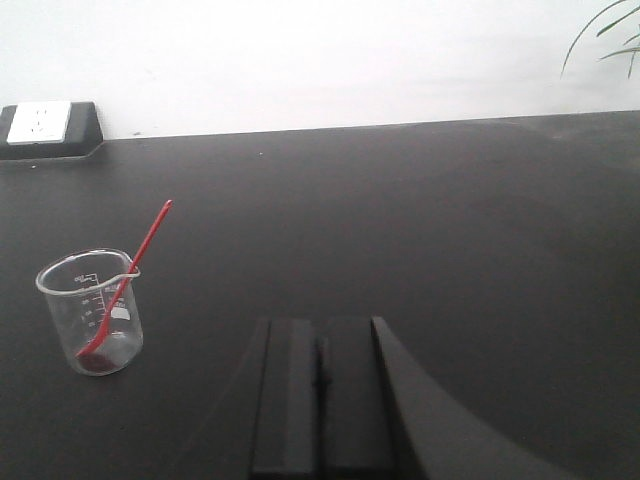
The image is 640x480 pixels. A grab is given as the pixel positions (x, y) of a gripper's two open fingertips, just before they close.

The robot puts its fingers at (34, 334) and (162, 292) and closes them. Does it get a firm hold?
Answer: Yes

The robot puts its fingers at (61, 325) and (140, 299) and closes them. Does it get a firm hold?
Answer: No

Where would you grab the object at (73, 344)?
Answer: [[32, 308], [158, 304]]

